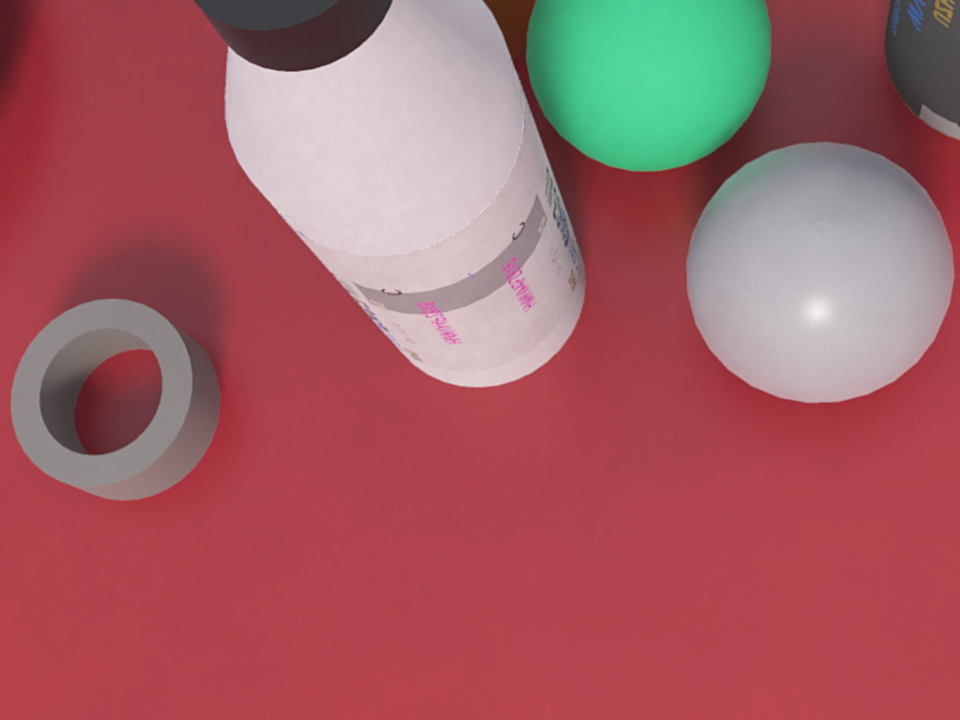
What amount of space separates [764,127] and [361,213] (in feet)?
0.49

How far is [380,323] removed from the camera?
32.1cm

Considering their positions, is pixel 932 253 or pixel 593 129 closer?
pixel 932 253

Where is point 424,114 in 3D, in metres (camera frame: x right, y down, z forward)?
(-0.009, -0.040, 0.235)

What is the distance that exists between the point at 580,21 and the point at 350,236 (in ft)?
0.30

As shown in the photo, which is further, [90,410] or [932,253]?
[90,410]

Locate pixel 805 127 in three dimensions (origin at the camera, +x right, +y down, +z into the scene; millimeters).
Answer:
(80, -57, 357)

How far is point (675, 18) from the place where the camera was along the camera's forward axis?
1.021ft

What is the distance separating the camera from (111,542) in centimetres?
36.2

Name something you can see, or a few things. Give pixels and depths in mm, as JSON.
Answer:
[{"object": "ball", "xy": [820, 272], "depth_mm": 290}]

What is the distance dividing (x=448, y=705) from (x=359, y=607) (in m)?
0.03

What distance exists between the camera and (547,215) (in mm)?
298

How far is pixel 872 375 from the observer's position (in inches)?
11.88

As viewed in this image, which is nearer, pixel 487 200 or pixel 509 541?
pixel 487 200

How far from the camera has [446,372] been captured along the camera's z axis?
34.5cm

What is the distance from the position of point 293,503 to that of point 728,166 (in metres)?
0.14

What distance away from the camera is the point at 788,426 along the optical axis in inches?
13.32

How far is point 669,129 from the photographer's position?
0.32m
